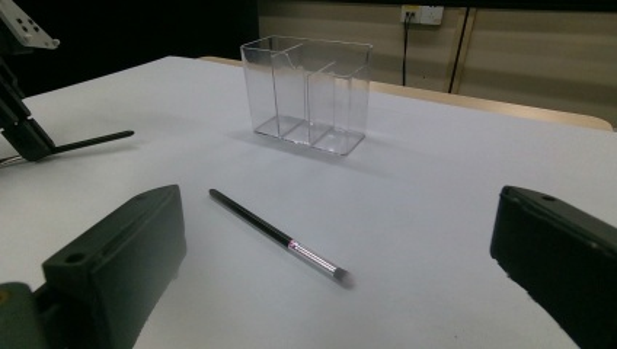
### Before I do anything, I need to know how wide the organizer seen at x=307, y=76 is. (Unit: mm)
131 millimetres

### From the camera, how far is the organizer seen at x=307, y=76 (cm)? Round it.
30 centimetres

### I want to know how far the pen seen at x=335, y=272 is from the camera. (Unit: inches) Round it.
8 inches

